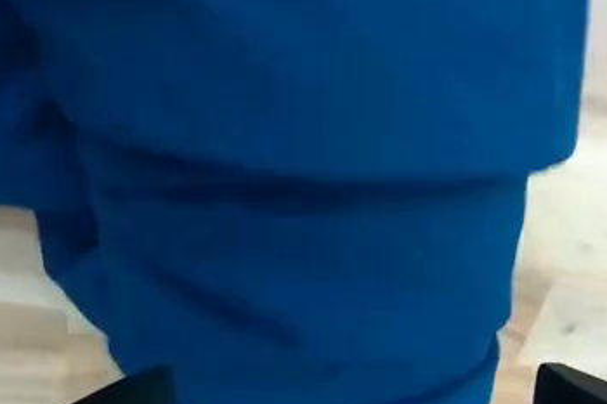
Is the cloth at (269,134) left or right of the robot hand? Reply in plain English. That's left.
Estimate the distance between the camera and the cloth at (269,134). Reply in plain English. It's about 4.2 in away.
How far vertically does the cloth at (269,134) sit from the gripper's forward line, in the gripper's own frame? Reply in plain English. Offset is 1.8 in up.
